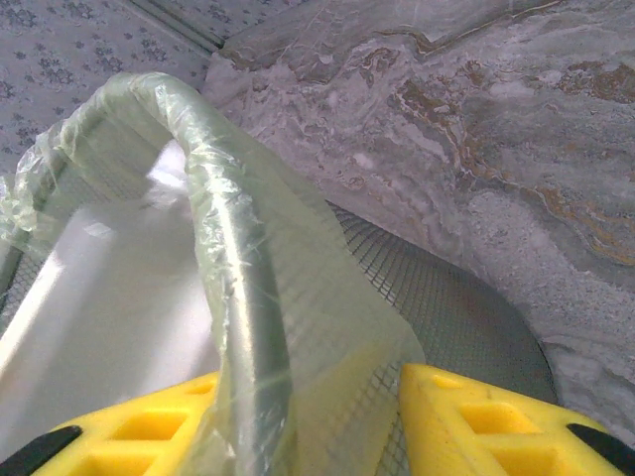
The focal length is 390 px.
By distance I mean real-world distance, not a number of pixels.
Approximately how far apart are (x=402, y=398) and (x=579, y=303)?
9.38 inches

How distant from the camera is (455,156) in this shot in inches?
13.97

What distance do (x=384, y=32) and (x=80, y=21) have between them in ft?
1.691

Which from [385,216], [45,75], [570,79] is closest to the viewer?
[570,79]

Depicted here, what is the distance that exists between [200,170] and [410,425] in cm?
7.1

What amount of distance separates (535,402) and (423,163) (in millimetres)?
330

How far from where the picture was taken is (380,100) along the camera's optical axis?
1.421 feet

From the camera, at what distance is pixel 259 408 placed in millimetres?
60

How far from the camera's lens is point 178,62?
2.464 ft

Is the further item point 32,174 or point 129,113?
point 32,174

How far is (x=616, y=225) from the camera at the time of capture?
0.262 m

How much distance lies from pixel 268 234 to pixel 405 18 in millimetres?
451

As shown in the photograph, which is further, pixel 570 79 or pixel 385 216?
pixel 385 216

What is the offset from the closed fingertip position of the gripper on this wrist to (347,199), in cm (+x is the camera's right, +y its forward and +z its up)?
(3.1, 33.9, 7.8)

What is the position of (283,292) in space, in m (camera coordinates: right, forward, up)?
(-0.006, 0.071, -0.010)

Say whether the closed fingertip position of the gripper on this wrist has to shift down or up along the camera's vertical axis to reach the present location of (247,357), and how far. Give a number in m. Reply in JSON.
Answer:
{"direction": "up", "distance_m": 0.016}

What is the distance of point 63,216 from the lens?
0.697 feet

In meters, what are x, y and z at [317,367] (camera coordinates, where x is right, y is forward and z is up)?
(0.000, 0.070, -0.023)

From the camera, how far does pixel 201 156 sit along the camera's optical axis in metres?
0.085

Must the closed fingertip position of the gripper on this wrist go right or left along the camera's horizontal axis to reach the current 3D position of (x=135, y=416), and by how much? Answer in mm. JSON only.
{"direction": "left", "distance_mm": 34}

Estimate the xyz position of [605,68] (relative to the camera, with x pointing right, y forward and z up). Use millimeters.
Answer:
(215, 287, 127)

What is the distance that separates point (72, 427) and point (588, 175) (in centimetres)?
33.0

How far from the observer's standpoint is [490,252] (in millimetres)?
314

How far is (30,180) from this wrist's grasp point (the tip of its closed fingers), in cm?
20.2

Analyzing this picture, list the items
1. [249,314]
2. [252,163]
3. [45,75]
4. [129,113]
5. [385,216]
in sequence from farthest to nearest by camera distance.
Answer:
[45,75]
[385,216]
[129,113]
[252,163]
[249,314]

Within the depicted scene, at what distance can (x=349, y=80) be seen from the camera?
18.68 inches

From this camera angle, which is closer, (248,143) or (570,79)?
(248,143)
